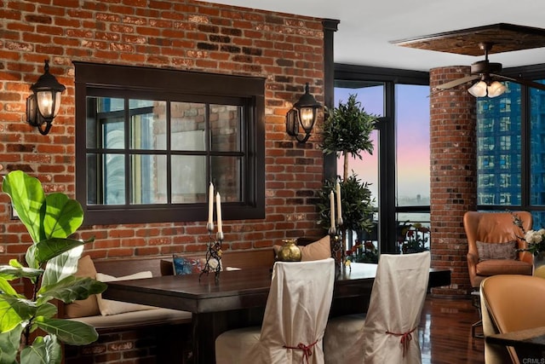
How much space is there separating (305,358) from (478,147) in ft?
23.3

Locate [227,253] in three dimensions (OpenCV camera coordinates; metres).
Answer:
(-0.36, 0.57, 7.05)

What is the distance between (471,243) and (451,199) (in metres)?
1.04

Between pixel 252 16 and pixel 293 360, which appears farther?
pixel 252 16

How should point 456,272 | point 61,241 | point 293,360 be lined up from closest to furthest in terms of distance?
point 61,241 → point 293,360 → point 456,272

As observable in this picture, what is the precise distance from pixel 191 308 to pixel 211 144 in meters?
2.77

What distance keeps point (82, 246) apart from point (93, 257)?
2.64 meters

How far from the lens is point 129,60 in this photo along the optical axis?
657 cm

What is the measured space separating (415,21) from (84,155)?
3.38 meters

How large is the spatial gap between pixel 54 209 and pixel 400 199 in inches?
308

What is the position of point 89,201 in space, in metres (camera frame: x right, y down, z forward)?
(-1.35, 0.14, 6.50)

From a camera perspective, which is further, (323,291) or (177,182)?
(177,182)

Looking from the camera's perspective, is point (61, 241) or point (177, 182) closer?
point (61, 241)

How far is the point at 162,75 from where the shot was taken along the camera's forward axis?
22.1 ft

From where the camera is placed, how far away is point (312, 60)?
305 inches

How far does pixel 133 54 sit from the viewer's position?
6.59 metres

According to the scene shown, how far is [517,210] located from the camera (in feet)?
36.1

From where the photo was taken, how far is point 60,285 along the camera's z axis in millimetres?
3629

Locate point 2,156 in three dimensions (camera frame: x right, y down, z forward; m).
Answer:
(-1.84, -0.17, 5.99)

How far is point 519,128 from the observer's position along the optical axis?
35.9 ft

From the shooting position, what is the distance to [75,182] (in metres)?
6.30

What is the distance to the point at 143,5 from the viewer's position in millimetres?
6652

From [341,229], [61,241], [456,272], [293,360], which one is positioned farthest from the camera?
[456,272]
